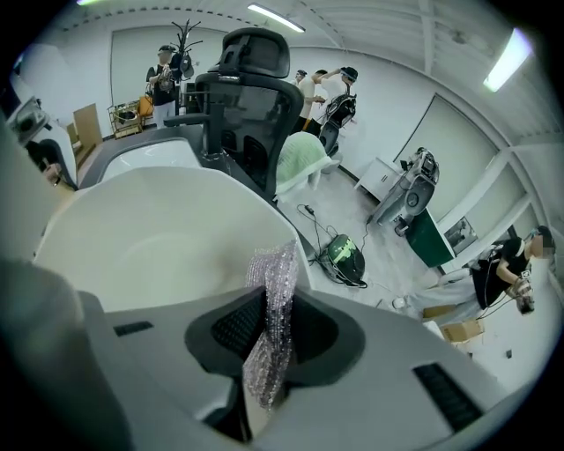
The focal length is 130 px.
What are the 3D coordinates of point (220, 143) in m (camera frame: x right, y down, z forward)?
(-0.174, -0.231, 0.335)

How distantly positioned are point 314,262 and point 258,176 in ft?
2.778

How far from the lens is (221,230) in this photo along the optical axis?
15.9 centimetres

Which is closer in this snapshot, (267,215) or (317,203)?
(267,215)

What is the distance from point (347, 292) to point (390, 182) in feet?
6.652

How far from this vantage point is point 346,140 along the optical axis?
8.070 ft

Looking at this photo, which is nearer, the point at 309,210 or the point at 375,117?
the point at 309,210

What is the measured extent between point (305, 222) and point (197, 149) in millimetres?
1199

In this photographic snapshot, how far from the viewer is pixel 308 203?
1.640 m

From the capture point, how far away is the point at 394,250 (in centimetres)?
158.3

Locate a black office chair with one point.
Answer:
[251,84]

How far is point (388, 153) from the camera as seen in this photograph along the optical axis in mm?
2020

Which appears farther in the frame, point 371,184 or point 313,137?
point 371,184

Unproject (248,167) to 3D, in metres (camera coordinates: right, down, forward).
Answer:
(-0.182, -0.306, 0.702)

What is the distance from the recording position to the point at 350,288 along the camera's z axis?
104.9 centimetres

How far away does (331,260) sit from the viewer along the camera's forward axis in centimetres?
98.5

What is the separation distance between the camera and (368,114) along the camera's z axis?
1918mm

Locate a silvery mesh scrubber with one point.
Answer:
(270, 308)

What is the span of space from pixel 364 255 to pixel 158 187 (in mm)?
1709
